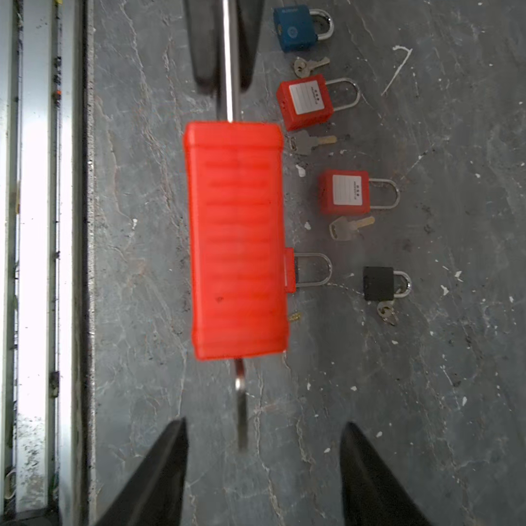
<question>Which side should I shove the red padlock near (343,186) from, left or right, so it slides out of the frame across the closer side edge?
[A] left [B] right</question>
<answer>[A]</answer>
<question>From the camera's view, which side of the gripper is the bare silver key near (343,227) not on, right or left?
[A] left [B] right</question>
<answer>[A]</answer>
